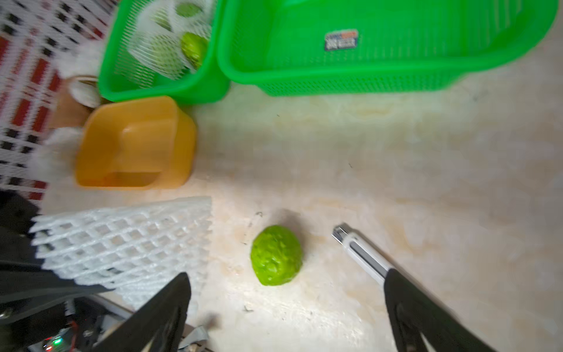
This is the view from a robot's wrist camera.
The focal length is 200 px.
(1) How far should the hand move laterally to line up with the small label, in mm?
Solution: right 95 millimetres
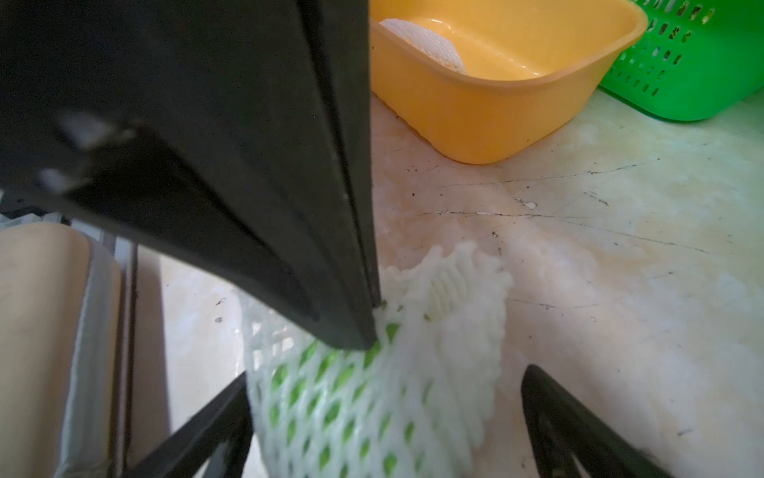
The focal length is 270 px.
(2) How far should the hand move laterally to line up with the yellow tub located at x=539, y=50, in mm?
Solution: right 141 millimetres
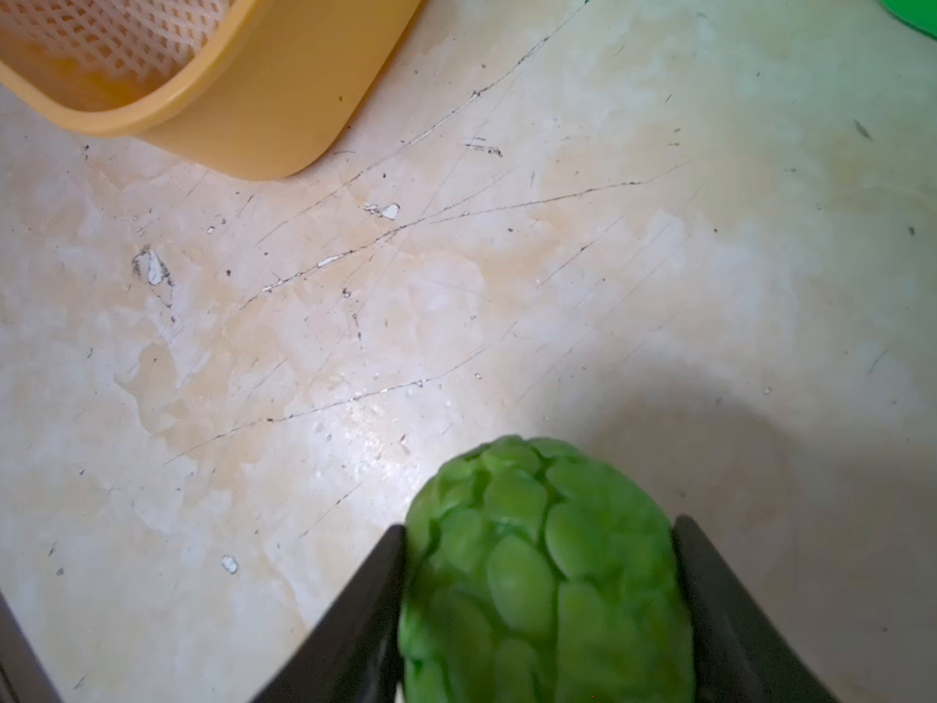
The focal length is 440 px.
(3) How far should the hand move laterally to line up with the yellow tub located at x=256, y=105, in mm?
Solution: left 89 millimetres
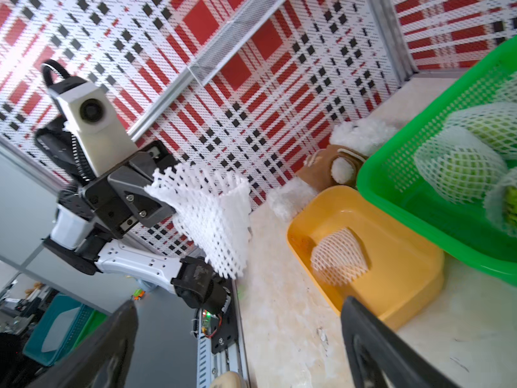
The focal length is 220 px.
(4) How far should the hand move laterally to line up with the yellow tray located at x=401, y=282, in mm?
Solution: right 249 millimetres
